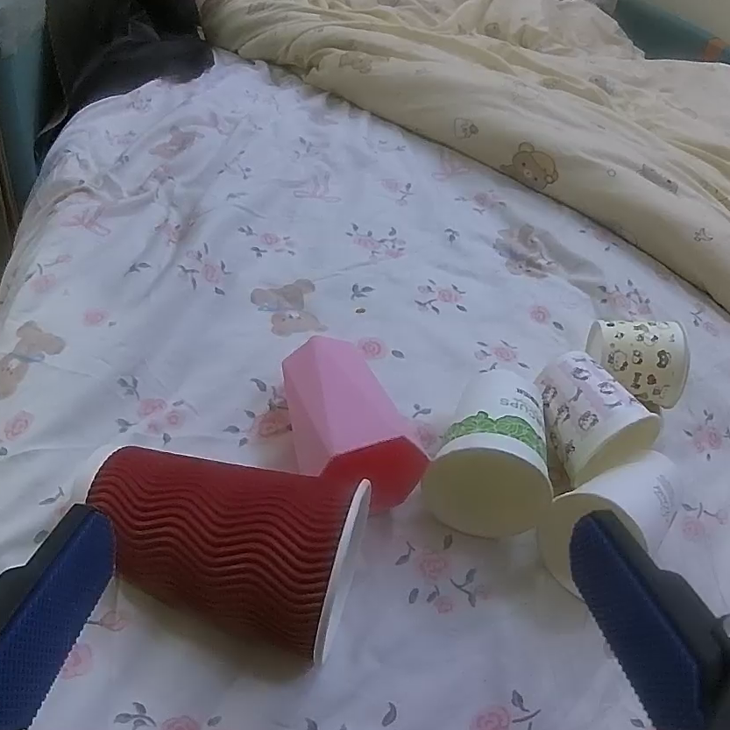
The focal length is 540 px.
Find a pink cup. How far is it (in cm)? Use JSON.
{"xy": [349, 429], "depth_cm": 26.4}
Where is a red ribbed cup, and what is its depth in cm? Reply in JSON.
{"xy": [251, 552], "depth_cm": 20.1}
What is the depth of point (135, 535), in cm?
21.2
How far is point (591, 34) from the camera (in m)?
1.06
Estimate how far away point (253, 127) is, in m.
0.60
